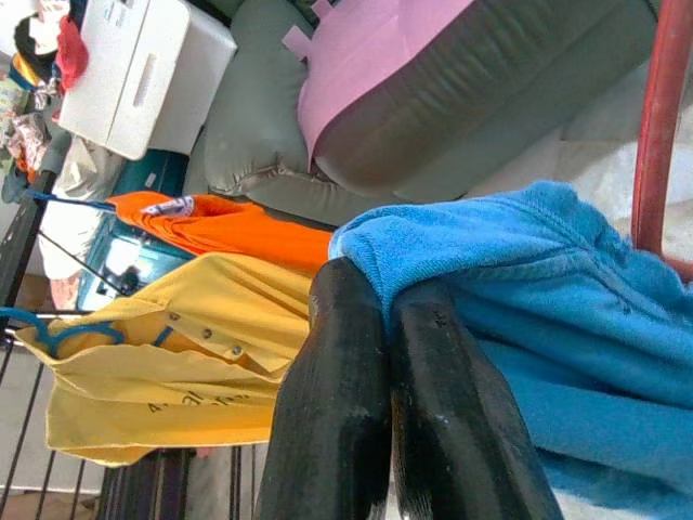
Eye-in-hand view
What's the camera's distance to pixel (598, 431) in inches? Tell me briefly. Around 3.8 inches.
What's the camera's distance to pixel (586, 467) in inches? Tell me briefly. Around 4.1 inches.
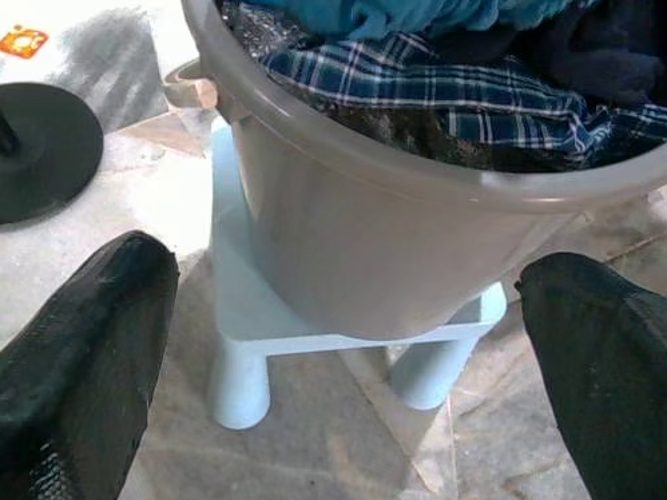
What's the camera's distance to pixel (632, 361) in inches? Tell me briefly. Around 2.9 inches.
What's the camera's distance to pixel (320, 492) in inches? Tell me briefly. Around 27.1 inches.
